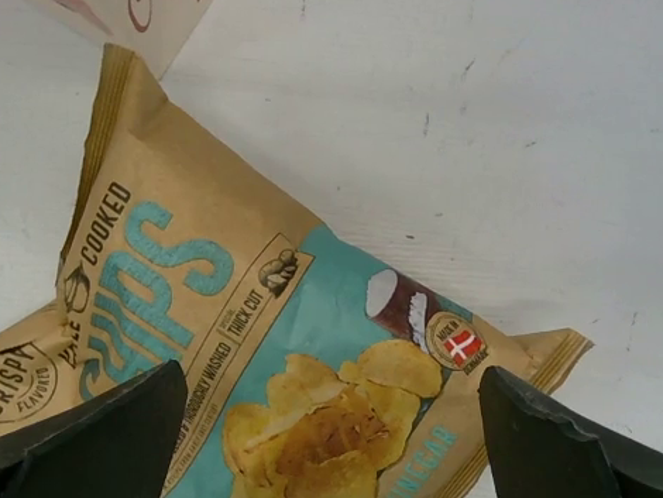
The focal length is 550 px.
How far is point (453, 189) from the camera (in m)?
0.329
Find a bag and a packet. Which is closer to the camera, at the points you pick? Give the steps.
Bag: at (146, 11), depth ≈ 29.3 cm
Packet: at (330, 450), depth ≈ 24.3 cm
Depths: 24.3 < 29.3
Closer to the camera: packet
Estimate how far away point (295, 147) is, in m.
0.330
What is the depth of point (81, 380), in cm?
27.4
